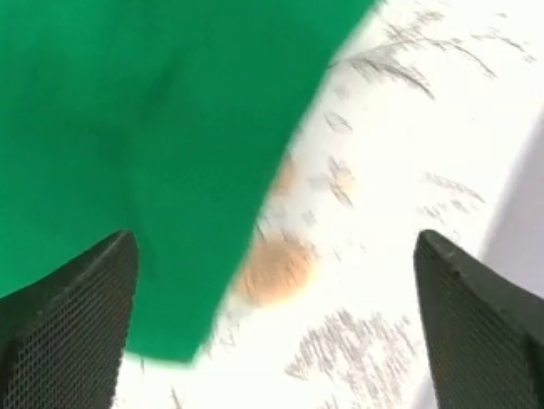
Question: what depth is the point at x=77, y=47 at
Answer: Roughly 183 mm from the viewpoint.

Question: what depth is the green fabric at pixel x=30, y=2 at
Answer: Roughly 174 mm from the viewpoint.

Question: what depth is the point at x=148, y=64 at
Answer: Roughly 192 mm from the viewpoint.

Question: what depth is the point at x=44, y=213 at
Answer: Roughly 199 mm from the viewpoint.

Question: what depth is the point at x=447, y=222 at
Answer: Roughly 262 mm from the viewpoint.

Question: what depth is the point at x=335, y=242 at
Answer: Roughly 256 mm from the viewpoint.

